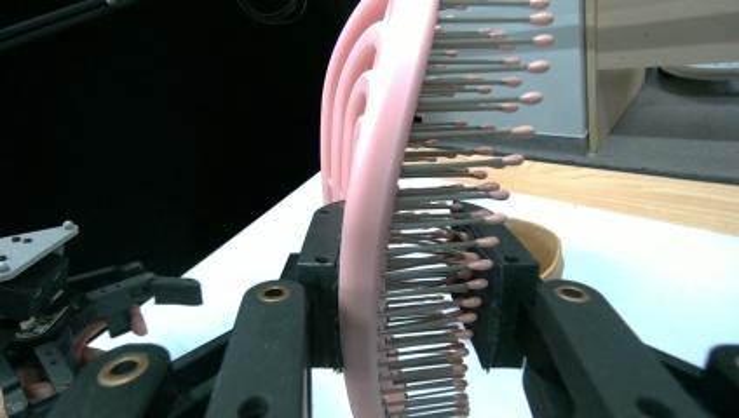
Q: I want to know how far pixel [619, 230] is from the camera. (Unit: cm) Roughly is fine. Write numbers in words.
A: Thirty-five centimetres.
Q: Work out which of pixel [490, 241] and pixel [133, 114] is closer to the camera.
A: Pixel [490, 241].
Q: What's the depth of pixel [206, 197] in this frame? (Unit: cm) Roughly is fine. Write numbers in words.
A: One hundred thirty-one centimetres.
Q: the camera and pixel [647, 272] more than 20 centimetres apart?
A: Yes.
Q: Depth ordering question: pixel [32, 183] in front of pixel [530, 246] relative to the camera?
A: No.
